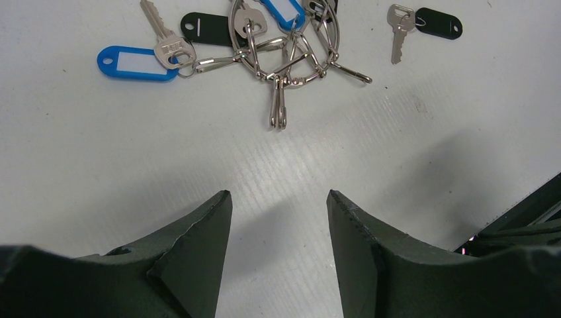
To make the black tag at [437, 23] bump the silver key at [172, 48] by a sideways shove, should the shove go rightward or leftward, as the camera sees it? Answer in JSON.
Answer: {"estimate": "leftward"}
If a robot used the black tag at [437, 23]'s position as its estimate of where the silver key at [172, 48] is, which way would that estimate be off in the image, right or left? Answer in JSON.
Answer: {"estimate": "right"}
